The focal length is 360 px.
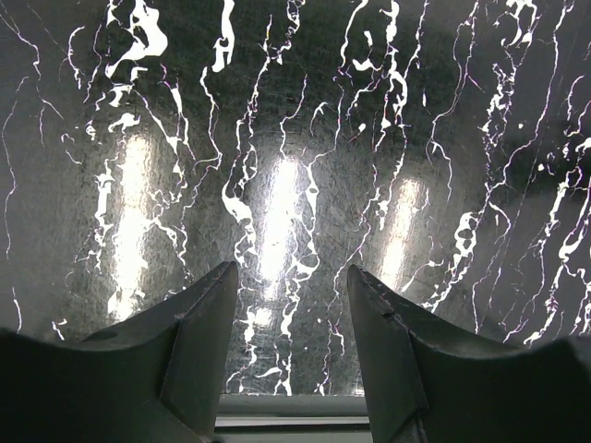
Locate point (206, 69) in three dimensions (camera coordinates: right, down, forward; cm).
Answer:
(-6.6, -11.3, 26.2)

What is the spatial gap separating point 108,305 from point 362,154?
242 mm

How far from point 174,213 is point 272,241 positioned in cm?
8.2

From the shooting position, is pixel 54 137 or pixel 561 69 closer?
pixel 54 137

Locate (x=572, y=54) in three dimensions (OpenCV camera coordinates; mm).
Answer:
(249, -153, 322)

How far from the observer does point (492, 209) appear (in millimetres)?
343

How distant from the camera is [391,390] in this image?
86mm

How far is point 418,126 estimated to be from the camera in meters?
0.31

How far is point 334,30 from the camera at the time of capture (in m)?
0.27

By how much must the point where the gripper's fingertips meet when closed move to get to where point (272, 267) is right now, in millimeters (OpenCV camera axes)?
(-19, 17, 161)

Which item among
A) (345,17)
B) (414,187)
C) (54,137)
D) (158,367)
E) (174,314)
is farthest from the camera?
(414,187)

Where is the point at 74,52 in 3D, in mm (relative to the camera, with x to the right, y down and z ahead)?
(-151, -117, 241)

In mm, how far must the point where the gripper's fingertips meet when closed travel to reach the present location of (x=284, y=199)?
154

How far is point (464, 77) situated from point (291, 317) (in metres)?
0.26

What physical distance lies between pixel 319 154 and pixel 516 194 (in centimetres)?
20.3

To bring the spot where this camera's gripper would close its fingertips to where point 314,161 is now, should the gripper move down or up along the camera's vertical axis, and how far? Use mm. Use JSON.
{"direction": "up", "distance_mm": 71}

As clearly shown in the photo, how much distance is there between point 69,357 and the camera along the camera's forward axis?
43mm

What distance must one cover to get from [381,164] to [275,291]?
0.469ft

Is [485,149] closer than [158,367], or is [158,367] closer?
[158,367]

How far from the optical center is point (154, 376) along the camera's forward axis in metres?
0.06

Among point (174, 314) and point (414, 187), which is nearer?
point (174, 314)

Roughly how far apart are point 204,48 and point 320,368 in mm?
295

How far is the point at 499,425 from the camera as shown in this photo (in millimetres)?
48

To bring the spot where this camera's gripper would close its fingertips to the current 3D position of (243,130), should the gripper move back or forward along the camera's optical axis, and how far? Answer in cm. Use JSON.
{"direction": "forward", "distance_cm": 12.8}

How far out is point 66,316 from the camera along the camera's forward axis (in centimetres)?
28.3

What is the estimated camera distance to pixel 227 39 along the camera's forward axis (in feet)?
0.85

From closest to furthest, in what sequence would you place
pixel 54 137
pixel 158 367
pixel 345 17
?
1. pixel 158 367
2. pixel 54 137
3. pixel 345 17
